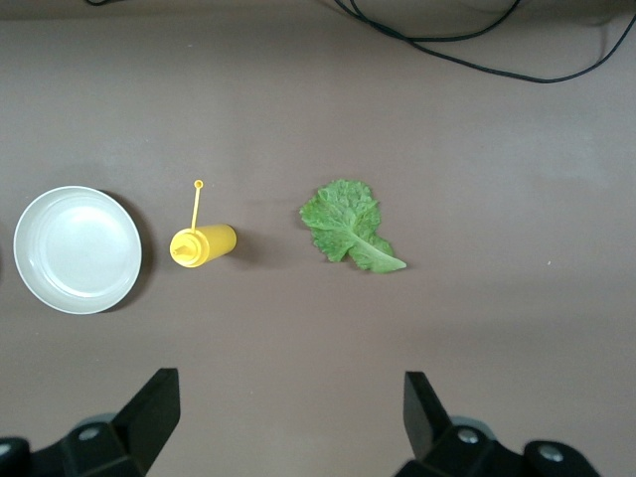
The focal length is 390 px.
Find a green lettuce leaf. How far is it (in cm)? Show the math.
Pixel: (349, 226)
Opposite edges: (326, 184), (369, 271)
Span in pixels = √((369 - 326)² + (271 - 184)²) = 97 px
True span ≈ 14.5 cm
Distance = focal length · true span / span in pixels = 390 · 14.5 / 97 = 58.3 cm
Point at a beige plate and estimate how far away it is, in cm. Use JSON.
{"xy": [77, 248], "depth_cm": 60.2}
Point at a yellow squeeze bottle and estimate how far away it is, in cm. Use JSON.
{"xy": [202, 244], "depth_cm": 46.0}
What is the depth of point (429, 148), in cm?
58.2
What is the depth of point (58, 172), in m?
0.599
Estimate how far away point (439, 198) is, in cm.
58.8
